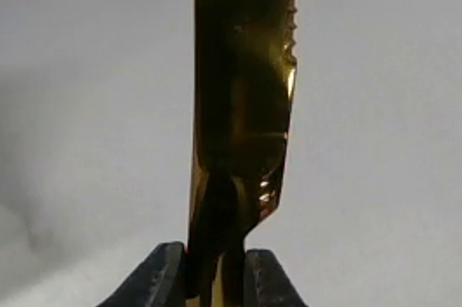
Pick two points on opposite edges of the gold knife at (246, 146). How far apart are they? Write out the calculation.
True span ≈ 1.6 cm
Edge pixels: (194, 144), (285, 148)
Span in pixels = √((285 − 194)² + (148 − 144)²) = 91 px
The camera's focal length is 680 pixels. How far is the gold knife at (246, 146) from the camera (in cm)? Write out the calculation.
Depth = focal length × true span ÷ span in pixels = 680 × 1.6 ÷ 91 = 12.0 cm
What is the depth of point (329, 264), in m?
0.392
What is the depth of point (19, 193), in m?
0.388
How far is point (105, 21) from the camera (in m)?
0.419
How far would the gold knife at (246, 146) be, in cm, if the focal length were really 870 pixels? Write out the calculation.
Depth = focal length × true span ÷ span in pixels = 870 × 1.6 ÷ 91 = 15.3 cm
